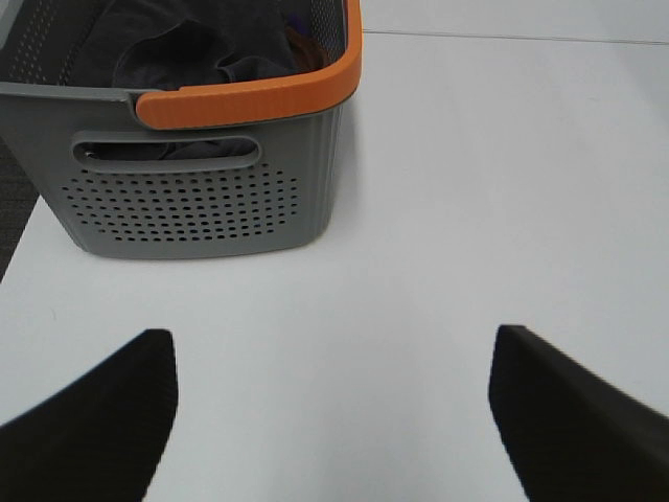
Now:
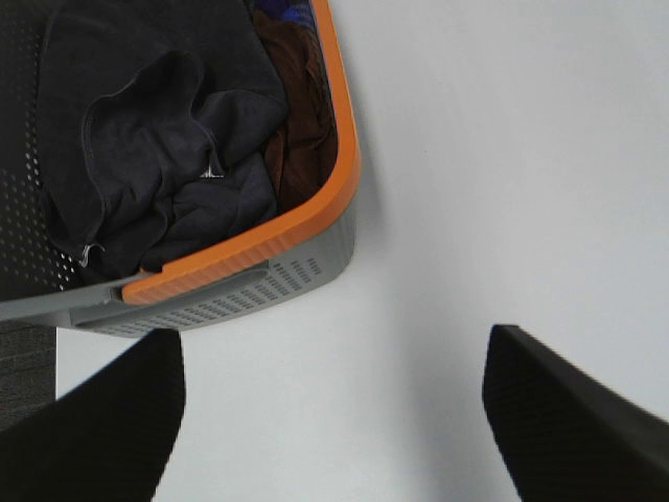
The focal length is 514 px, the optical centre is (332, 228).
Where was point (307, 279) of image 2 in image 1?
[282, 219]
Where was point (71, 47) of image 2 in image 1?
[127, 16]
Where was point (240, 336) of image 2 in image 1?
[200, 276]
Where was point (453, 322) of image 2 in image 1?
[405, 301]
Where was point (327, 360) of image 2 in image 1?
[280, 311]
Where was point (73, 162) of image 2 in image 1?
[100, 86]
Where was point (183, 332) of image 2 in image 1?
[145, 263]
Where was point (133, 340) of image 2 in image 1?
[92, 261]
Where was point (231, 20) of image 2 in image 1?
[268, 22]
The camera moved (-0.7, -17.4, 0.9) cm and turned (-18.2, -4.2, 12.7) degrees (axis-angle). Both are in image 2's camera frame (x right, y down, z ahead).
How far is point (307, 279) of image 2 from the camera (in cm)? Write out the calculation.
Match in image 1: (282, 219)
Lens distortion: small
With the camera's turn undone = (282, 219) rotated by (18.2, 4.2, -12.7) degrees = (299, 59)
Parallax in y = 59 - 279 = -220 px
Pixels from centre = 59 - 228 = -169 px
Depth = (focal length * move down - pixels from centre * move ahead) / parallax = (514 * (-17.4) - (-169) * 0.9) / (-220) = (-8943.6 - (-152.1)) / (-220) = -8791.5 / (-220) = 40.0 cm
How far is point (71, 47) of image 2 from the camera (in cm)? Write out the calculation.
Match in image 1: (127, 16)
Lens distortion: small
With the camera's turn undone = (127, 16) rotated by (18.2, 4.2, -12.7) degrees = (68, -139)
Parallax in y = -139 - 47 = -186 px
Pixels from centre = -139 - 228 = -367 px
Depth = (focal length * move down - pixels from centre * move ahead) / parallax = (514 * (-17.4) - (-367) * 0.9) / (-186) = (-8943.6 - (-330.3)) / (-186) = -8613.3 / (-186) = 46.3 cm
